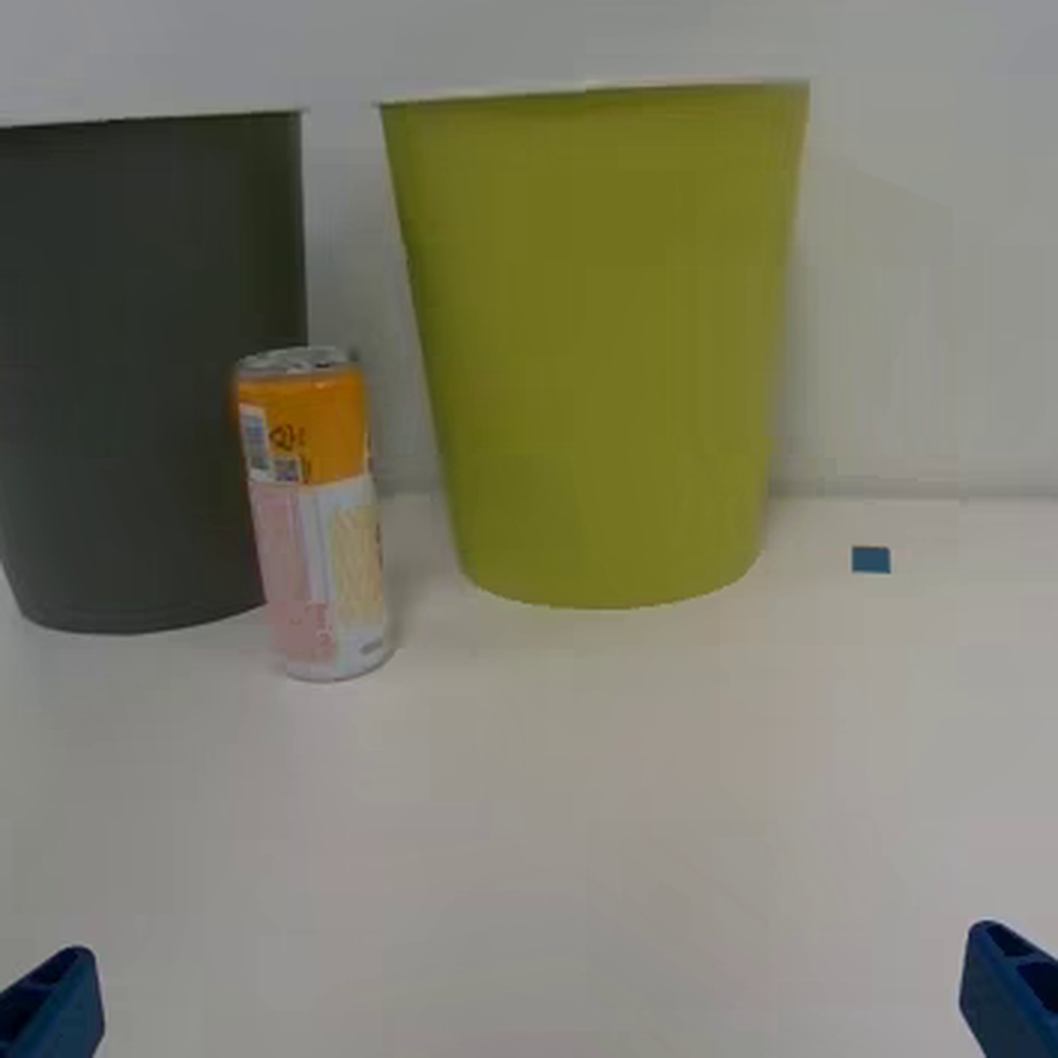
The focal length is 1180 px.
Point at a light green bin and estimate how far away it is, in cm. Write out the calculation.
Pixel: (599, 345)
Opposite edges: (595, 91), (617, 608)
Span in the image = √((617 - 595)² + (608 - 91)²) = 517 px
Physical span ≈ 22.9 cm
Distance from the camera = focal length × physical span / span in the image = 1180 × 22.9 / 517 = 52.3 cm
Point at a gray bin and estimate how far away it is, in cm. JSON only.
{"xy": [97, 366], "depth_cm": 50.2}
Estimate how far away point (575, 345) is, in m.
0.504
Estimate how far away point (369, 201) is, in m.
0.684
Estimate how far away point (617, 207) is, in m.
0.473
